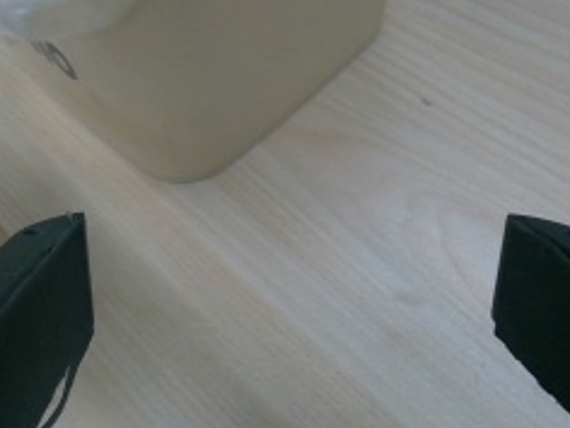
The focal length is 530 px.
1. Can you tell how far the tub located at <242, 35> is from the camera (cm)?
16.4 cm
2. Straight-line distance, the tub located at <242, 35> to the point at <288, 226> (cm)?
7.0 cm
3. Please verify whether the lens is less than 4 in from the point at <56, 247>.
yes
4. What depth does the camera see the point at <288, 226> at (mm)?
195 mm
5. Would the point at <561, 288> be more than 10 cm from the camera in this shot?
no
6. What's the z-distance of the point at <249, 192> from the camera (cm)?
20.2 cm
